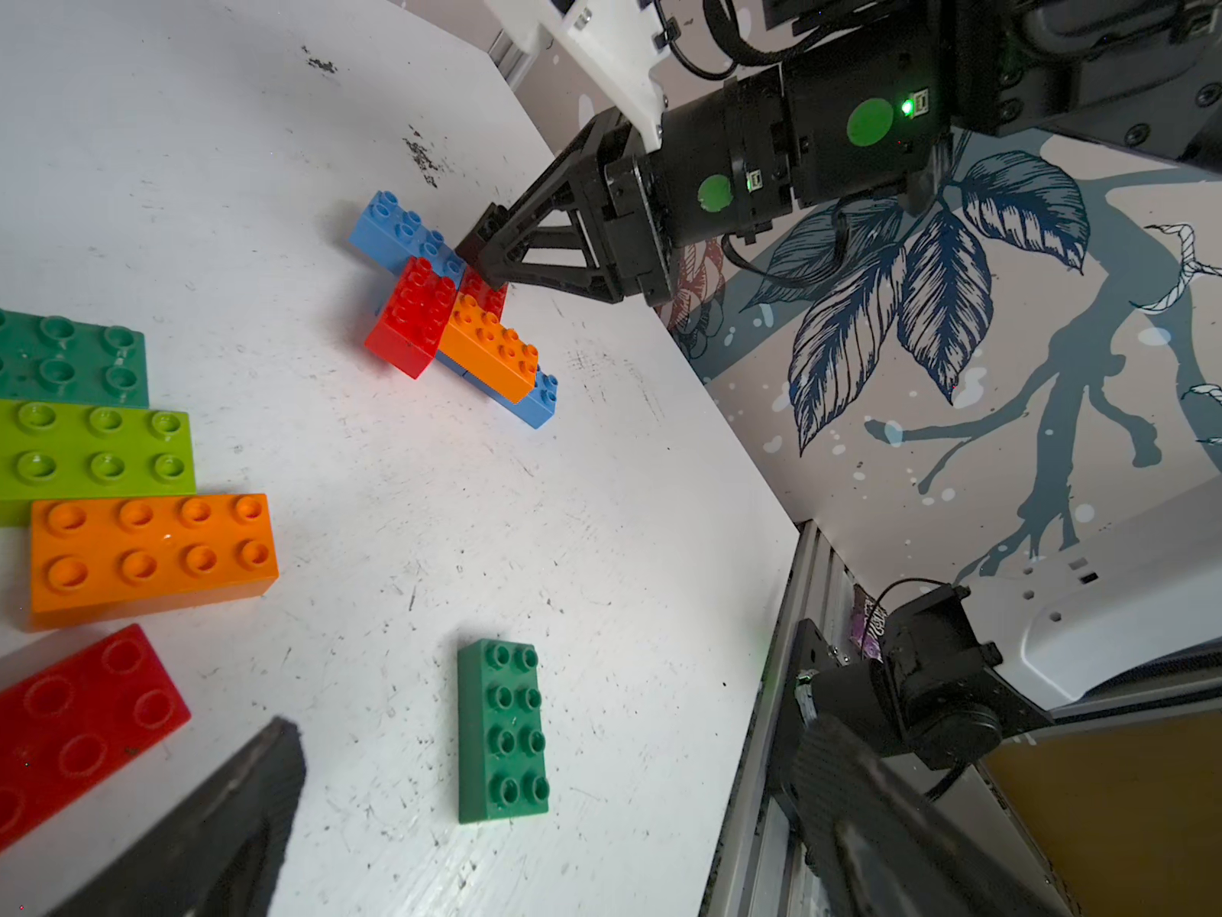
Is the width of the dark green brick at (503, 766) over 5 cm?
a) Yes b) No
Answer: b
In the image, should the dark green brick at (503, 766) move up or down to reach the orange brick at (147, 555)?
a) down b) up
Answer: b
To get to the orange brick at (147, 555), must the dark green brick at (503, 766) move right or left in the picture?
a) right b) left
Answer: b
